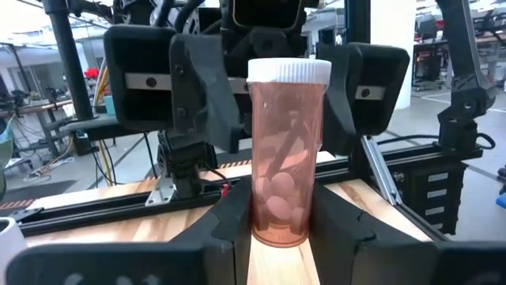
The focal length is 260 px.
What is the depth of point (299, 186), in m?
0.085
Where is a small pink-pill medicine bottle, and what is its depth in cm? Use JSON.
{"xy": [287, 80], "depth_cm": 7.6}
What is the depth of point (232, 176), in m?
0.604
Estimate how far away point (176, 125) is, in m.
0.154
